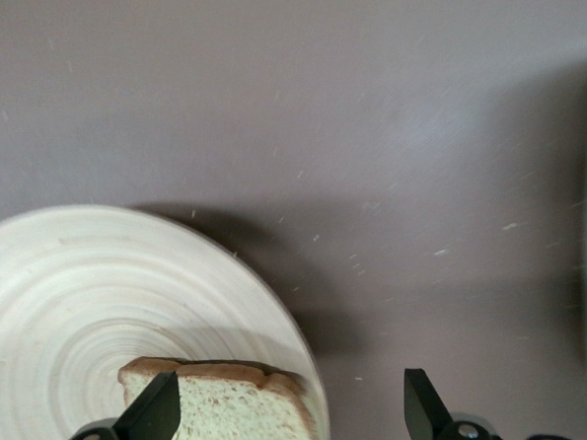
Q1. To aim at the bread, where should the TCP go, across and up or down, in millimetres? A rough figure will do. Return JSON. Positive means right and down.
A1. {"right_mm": -33, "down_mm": 61}

